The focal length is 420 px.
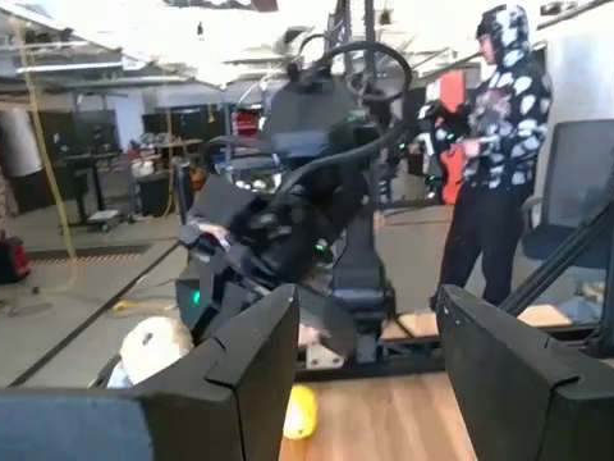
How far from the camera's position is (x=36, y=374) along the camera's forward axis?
234.1 cm

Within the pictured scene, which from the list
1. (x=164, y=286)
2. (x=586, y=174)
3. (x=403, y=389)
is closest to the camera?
(x=403, y=389)

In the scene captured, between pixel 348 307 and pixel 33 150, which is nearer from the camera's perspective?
pixel 348 307

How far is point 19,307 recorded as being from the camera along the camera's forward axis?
3.271 metres

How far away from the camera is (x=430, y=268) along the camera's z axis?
123.63 inches

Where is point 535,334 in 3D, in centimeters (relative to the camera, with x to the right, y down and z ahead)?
(4.2, 1.9, 7.3)

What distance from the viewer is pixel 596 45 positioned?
249.6cm

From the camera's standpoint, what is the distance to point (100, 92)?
513.7 centimetres

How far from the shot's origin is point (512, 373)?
68 mm

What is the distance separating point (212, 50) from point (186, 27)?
385mm

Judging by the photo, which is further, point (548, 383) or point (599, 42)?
point (599, 42)

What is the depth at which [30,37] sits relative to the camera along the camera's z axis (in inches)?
193.37

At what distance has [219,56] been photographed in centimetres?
501.1

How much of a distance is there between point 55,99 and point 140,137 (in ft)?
3.357

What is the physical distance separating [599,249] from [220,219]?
1.702 ft

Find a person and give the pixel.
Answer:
[496,141]

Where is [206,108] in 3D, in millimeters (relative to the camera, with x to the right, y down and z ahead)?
(-1227, -1508, 5215)

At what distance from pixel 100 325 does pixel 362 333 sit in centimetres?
276.4
